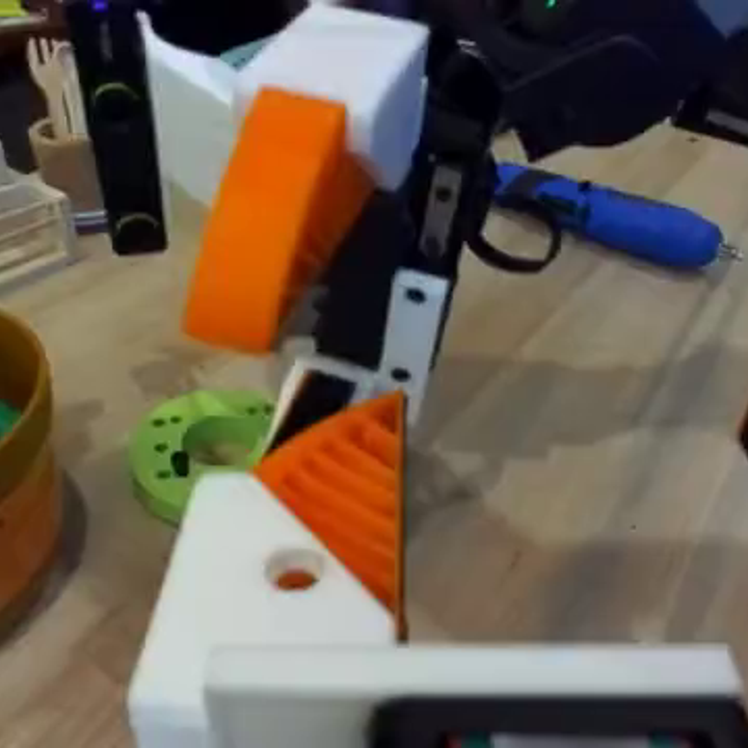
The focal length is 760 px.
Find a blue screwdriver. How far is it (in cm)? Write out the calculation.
Location: (651, 229)
Endpoints: (610, 247), (624, 194)
Apparent span = √((624 − 610)² + (247 − 194)²) = 55 px
Actual span ≈ 4.2 cm
Depth = focal length × actual span / apparent span = 760 × 4.2 / 55 = 58.0 cm
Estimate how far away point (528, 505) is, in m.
0.39
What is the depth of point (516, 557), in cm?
36.5
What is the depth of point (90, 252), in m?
0.56
